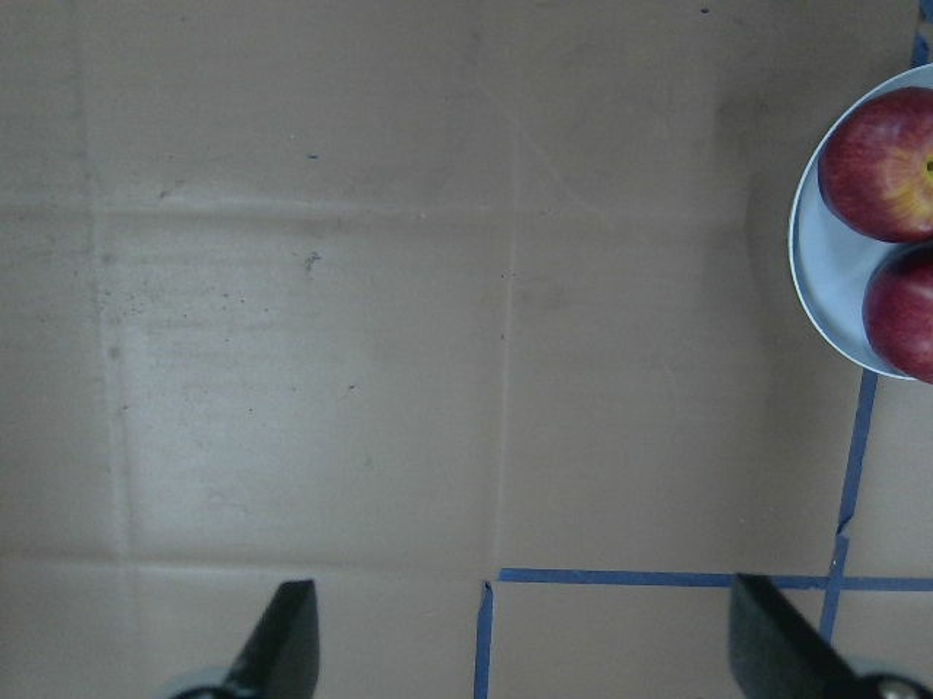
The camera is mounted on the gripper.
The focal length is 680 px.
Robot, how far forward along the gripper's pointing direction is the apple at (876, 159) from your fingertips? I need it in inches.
approximately 8 inches
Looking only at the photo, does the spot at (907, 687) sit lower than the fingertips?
yes
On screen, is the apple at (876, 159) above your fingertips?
yes
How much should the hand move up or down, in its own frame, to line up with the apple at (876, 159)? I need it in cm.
13 centimetres up
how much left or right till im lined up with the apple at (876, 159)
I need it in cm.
19 centimetres to the right
